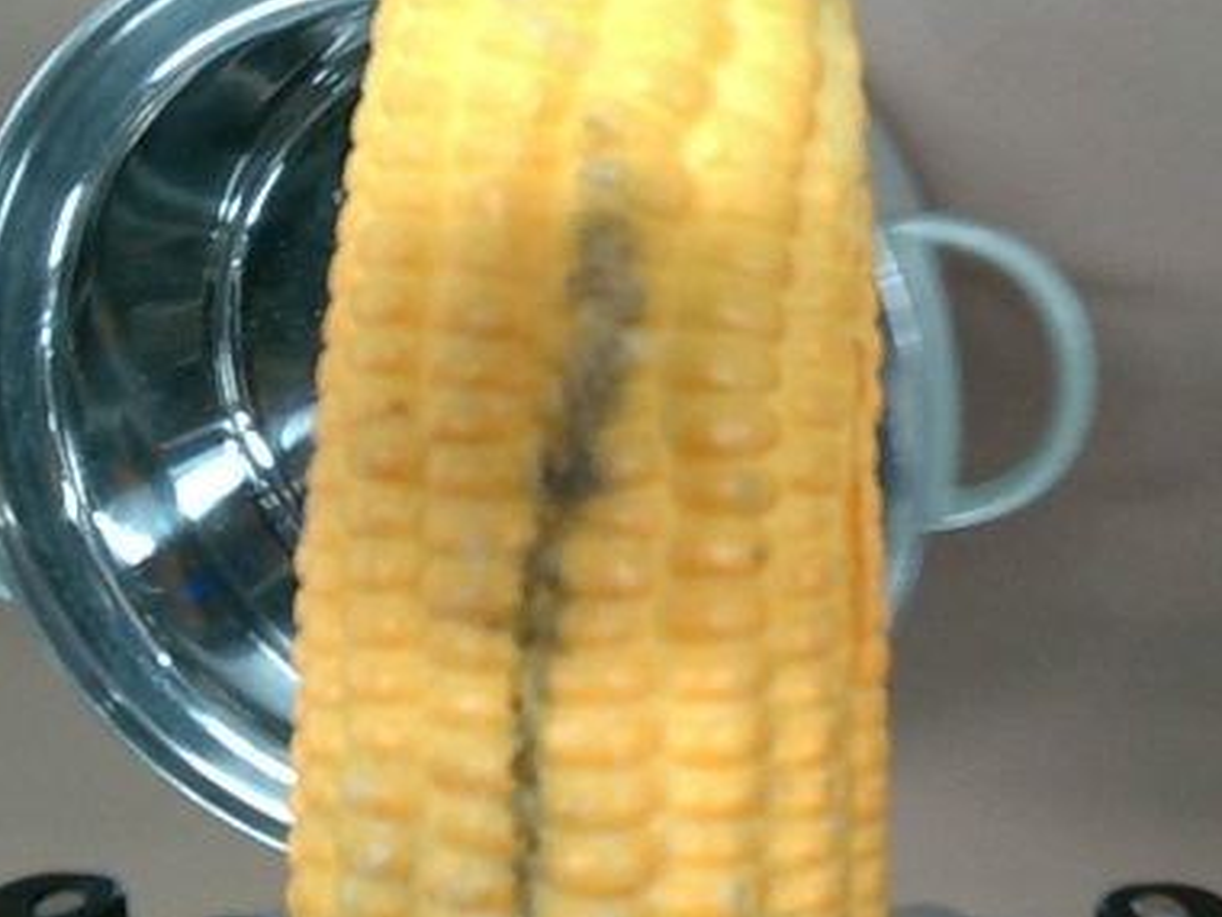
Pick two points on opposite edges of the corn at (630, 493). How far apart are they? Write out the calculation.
Actual size ≈ 4.4 cm
Edges: (310, 493), (876, 493)
Size in pixels = 876 - 310 = 566 px
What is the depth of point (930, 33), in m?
0.379
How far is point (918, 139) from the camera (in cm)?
38.8
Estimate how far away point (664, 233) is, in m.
0.090
